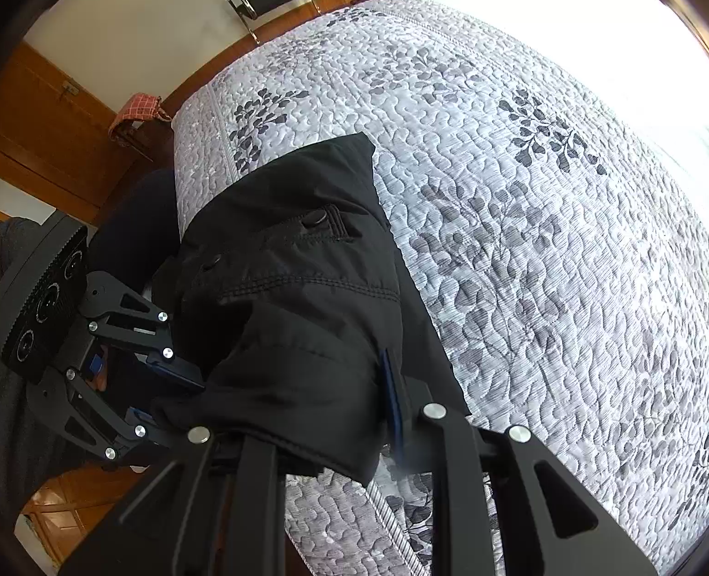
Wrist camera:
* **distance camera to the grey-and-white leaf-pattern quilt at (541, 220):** 0.252 meters
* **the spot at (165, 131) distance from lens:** 1.576 meters
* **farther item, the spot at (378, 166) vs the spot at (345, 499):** the spot at (378, 166)
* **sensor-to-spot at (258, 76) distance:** 0.457 meters
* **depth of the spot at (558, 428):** 0.193 meters
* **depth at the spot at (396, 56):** 0.379 meters
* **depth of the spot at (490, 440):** 0.070 meters
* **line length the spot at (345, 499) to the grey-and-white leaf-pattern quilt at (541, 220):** 0.374 meters
